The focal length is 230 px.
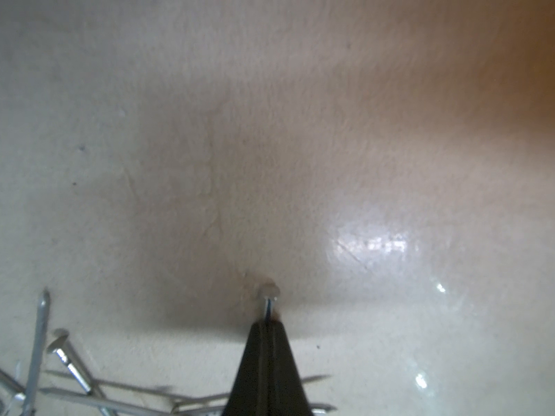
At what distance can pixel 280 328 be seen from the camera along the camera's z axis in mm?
88

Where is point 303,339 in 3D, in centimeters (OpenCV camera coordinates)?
(1.0, 4.9, 9.4)

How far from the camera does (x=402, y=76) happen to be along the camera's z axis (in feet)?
0.208

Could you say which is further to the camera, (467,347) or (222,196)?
(467,347)

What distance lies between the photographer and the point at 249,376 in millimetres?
68

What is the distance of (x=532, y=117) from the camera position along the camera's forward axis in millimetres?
68

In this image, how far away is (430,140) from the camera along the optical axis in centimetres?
6.9

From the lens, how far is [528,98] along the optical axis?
0.216 ft

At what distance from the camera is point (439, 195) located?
0.075m

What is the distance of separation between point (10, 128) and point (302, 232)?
0.304 feet

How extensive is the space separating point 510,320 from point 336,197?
85 millimetres

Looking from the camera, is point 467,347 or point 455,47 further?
point 467,347

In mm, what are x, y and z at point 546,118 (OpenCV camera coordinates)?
(76, -24, 68)

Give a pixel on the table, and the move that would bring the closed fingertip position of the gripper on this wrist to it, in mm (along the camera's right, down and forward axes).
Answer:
(91, 144), offset (-53, -66, -29)

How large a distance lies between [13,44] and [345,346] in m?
0.139

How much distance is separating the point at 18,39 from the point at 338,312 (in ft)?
0.408

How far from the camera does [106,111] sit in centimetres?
6.5

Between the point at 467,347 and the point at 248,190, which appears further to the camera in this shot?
the point at 467,347
